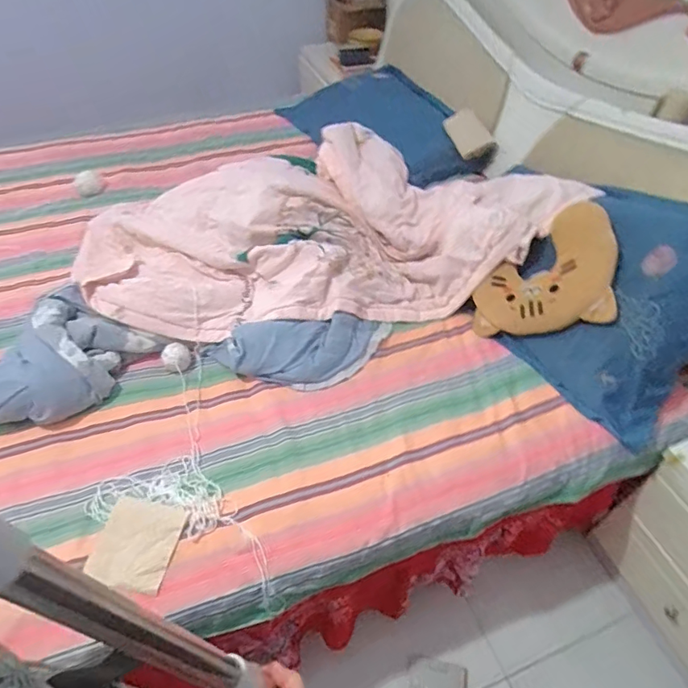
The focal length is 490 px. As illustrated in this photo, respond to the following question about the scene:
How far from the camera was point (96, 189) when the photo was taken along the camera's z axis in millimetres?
1522

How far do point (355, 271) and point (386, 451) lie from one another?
0.42 metres

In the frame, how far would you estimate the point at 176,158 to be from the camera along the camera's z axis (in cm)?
162.8

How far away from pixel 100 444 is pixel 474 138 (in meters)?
1.29

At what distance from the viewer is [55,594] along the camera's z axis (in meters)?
0.24

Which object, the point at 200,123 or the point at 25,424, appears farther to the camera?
the point at 200,123

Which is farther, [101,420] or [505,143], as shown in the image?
[505,143]

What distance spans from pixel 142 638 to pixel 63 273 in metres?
1.18

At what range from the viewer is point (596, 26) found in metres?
1.25

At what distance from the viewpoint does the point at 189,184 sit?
1229 mm

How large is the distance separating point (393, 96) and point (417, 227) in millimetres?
749

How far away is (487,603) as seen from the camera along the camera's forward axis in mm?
1306

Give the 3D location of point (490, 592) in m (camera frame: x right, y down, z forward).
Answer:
(0.396, 0.672, 1.320)

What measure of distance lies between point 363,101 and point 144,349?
3.889 feet

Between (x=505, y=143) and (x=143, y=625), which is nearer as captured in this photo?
(x=143, y=625)

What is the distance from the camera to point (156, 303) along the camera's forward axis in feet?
3.44

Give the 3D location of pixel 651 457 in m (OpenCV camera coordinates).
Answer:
(0.597, 0.220, 0.951)

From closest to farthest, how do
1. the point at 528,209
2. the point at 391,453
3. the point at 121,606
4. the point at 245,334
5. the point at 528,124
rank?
the point at 121,606
the point at 391,453
the point at 245,334
the point at 528,209
the point at 528,124

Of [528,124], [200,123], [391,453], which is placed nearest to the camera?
[391,453]

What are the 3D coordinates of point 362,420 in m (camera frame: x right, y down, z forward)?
(0.036, 0.150, 0.965)

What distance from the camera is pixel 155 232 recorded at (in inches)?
47.42

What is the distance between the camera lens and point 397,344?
1107 millimetres

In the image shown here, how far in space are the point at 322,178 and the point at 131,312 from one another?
58.3cm
